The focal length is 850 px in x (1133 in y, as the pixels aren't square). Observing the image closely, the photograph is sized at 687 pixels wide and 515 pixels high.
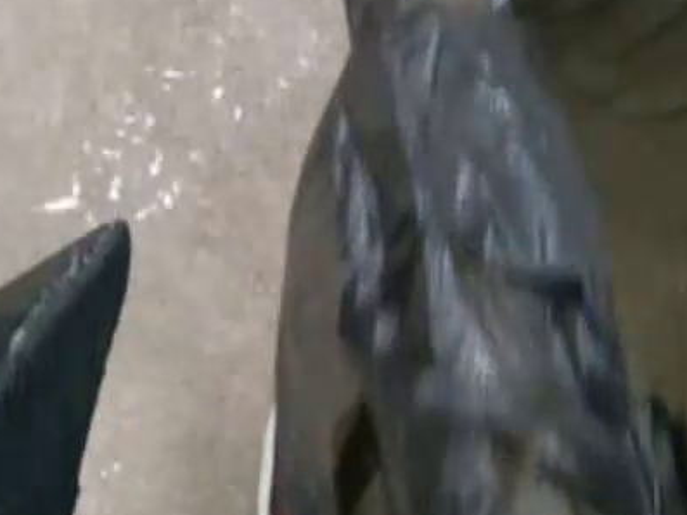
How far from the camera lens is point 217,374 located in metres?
0.332

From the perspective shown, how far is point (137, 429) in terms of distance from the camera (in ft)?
1.038

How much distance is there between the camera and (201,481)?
0.316 meters

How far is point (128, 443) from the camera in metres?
0.314

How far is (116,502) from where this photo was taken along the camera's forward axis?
30.6cm

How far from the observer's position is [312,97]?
39.1cm

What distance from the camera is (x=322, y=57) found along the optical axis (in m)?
0.402

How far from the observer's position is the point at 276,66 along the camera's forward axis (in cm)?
38.8

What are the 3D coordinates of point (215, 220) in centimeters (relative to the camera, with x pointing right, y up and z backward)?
(-5.3, 1.1, -35.2)

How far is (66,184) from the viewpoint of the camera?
336 millimetres

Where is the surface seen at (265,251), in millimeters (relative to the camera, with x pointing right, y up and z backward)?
(-33, 2, -356)

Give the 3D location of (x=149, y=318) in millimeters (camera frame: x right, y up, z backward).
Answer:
(-76, -18, -332)
